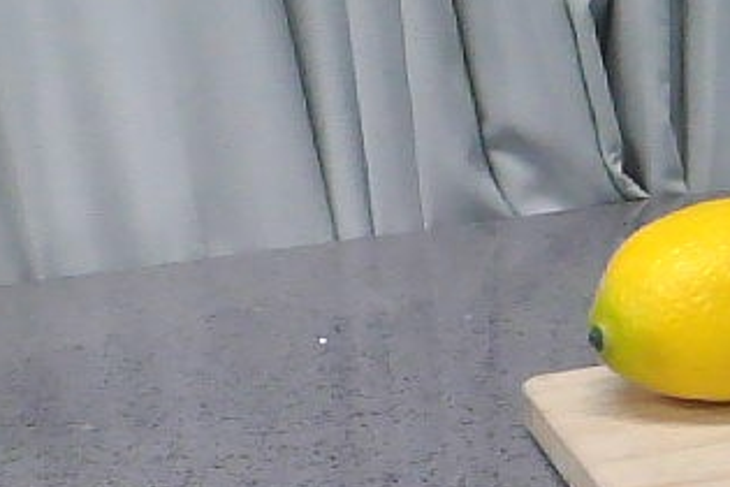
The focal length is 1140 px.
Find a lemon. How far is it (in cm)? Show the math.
Position in the image: (726, 297)
Edge pixels: (721, 198), (721, 400)
Span in pixels = 400 - 198 = 202 px
Physical span: about 6.6 cm
Distance from the camera = focal length * physical span / span in pixels = 1140 * 6.6 / 202 = 37.2 cm
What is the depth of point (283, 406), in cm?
47.5
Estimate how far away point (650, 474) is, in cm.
33.7
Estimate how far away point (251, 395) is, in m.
0.491
